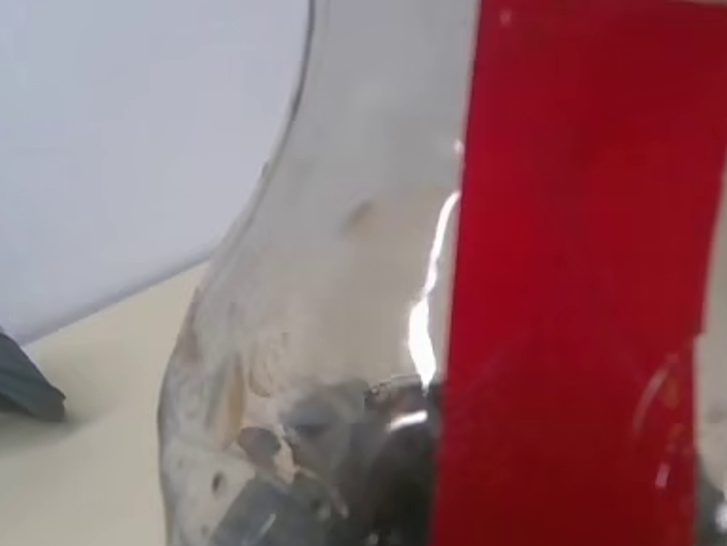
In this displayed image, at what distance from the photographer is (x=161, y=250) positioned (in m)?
0.55

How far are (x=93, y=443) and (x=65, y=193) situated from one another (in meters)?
0.20

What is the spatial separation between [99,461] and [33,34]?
0.27 metres

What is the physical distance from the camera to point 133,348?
1.498 feet

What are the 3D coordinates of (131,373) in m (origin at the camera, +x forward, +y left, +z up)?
(0.432, 0.134, -0.058)

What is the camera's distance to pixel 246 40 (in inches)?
21.39

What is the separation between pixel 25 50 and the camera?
18.76 inches

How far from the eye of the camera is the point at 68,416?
408 mm

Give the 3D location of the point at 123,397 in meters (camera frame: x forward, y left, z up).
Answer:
(0.412, 0.132, -0.069)

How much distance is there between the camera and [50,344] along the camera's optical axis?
0.49m

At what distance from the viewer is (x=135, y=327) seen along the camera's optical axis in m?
0.48

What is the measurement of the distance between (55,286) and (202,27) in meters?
0.20

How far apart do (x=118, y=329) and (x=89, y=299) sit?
62mm

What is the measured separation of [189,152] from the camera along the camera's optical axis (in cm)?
54.6

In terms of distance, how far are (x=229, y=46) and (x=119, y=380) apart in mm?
250

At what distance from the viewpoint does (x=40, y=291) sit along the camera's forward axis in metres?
0.52

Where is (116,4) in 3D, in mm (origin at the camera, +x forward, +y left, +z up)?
(497, 158, 171)
